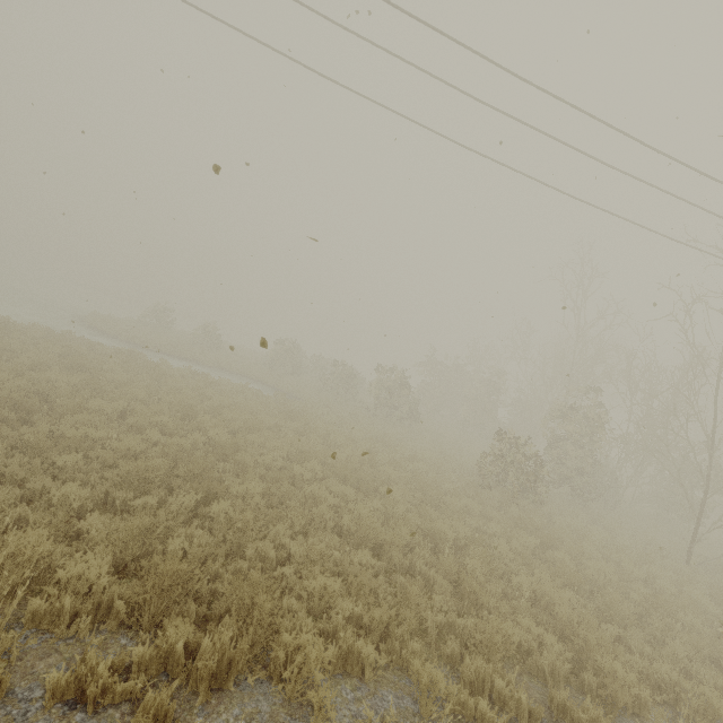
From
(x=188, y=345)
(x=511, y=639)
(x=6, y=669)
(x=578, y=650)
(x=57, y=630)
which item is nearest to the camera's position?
(x=6, y=669)

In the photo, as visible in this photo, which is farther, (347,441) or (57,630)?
(347,441)

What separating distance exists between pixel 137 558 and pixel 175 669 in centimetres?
209

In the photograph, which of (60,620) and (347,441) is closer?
(60,620)

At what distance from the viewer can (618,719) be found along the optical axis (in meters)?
5.01

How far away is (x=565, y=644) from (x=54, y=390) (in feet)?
44.9

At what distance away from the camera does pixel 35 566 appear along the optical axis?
4.54m

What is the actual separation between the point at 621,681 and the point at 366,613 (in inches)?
154

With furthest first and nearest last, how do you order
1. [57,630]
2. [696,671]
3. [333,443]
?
[333,443] > [696,671] > [57,630]

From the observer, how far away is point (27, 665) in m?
3.40

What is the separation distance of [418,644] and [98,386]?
1144 cm

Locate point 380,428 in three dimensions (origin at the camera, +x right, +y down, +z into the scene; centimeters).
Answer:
(100, 362, 1947)

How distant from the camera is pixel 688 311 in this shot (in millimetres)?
13555

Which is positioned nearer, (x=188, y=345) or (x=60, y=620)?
(x=60, y=620)

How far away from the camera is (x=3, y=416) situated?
785 centimetres

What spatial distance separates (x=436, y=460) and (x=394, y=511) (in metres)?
6.42

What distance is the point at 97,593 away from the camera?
13.6 ft

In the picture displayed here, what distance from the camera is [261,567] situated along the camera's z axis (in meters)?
5.88

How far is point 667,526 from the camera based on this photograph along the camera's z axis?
17328 mm

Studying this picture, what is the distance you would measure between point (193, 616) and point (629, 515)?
742 inches

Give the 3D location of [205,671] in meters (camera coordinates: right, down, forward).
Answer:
(-1.54, 3.05, 3.56)

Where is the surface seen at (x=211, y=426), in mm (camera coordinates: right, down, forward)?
(-4451, 1932, 10750)

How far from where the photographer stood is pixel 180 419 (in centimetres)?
1138
